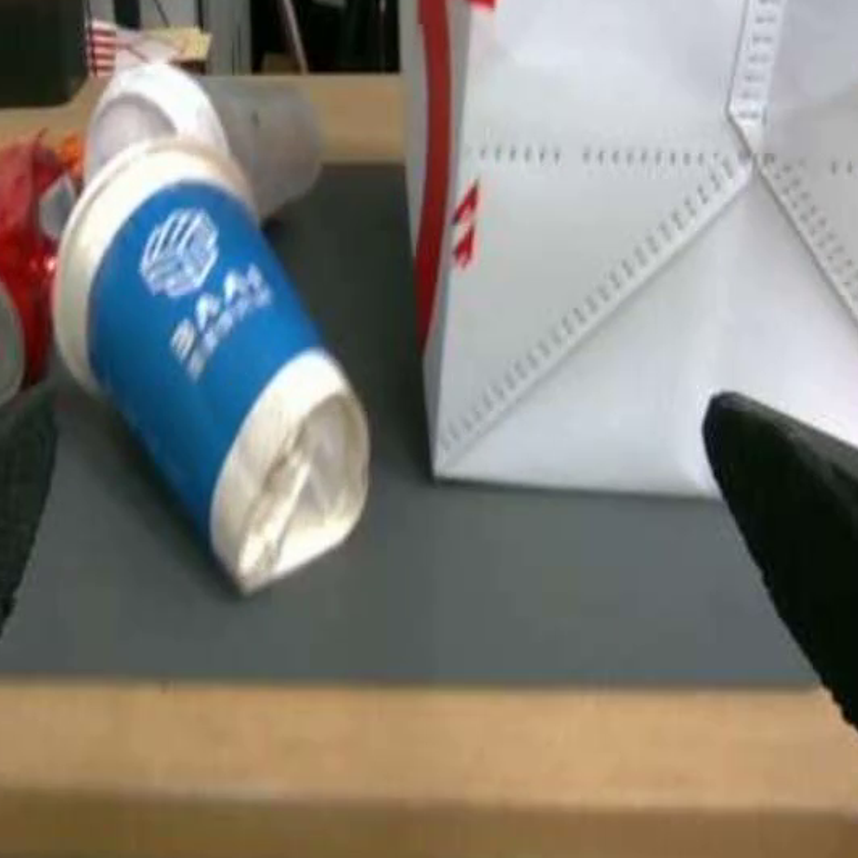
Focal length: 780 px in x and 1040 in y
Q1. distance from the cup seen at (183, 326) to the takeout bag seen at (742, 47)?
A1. 18.4cm

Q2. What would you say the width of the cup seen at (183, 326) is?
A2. 7.3cm

